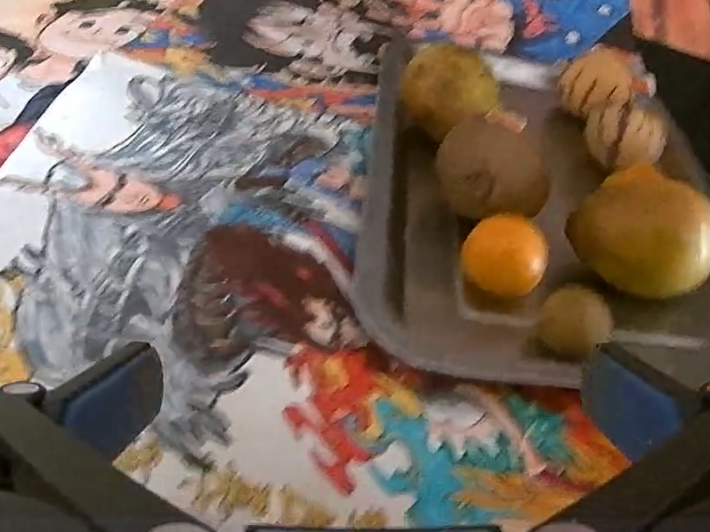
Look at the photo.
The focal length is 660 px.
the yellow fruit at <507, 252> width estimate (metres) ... 0.03
